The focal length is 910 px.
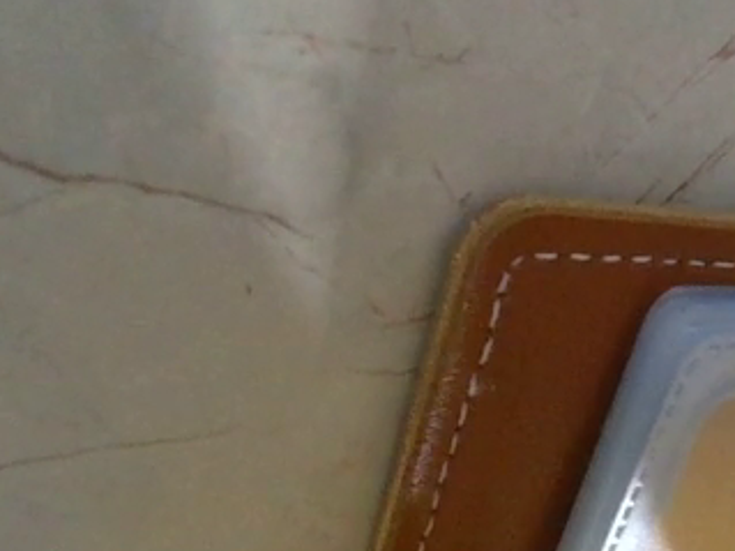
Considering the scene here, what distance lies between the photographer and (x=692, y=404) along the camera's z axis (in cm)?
7.4

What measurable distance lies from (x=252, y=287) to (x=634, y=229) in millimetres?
29

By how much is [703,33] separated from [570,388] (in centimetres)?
3.0

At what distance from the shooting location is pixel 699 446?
77mm

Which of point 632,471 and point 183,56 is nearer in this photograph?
point 183,56

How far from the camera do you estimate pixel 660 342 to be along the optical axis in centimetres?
7.1

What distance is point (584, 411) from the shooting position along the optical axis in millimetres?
75

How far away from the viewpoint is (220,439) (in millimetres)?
67

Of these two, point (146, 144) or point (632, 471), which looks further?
point (632, 471)

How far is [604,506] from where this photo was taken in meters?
0.077

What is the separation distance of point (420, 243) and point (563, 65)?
1.6 centimetres

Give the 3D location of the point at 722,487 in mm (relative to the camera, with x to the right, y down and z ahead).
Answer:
(33, 20, 81)

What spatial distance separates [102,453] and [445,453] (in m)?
0.026

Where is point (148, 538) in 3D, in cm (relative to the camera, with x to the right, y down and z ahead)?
(-1.6, 2.0, 6.8)

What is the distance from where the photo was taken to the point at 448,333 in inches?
2.67

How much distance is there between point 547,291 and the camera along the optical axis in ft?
0.223

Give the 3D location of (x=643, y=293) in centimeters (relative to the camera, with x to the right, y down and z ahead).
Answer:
(2.2, 0.1, 7.2)

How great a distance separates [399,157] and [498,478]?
2.9 centimetres

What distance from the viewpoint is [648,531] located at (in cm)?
7.9

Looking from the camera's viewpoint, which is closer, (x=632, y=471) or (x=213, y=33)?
(x=213, y=33)
